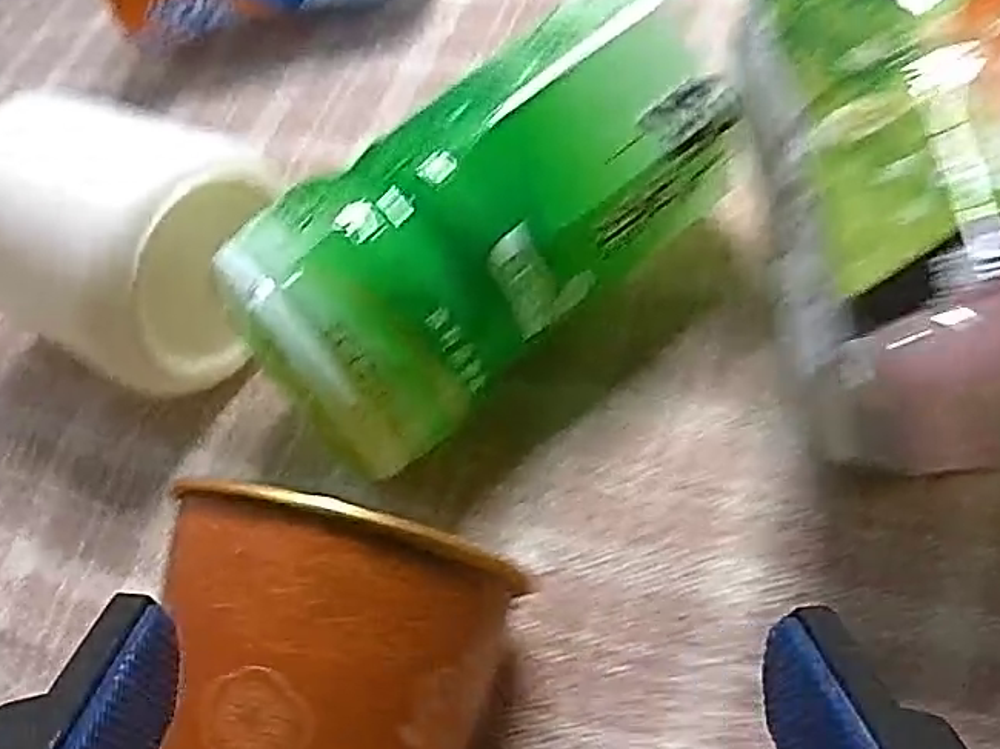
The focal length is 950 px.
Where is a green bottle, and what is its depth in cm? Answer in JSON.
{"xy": [383, 288], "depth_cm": 18.8}
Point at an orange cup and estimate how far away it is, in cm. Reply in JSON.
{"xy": [342, 634], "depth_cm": 14.6}
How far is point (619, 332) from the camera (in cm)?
23.1
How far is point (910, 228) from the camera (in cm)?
13.7
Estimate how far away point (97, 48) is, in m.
0.403
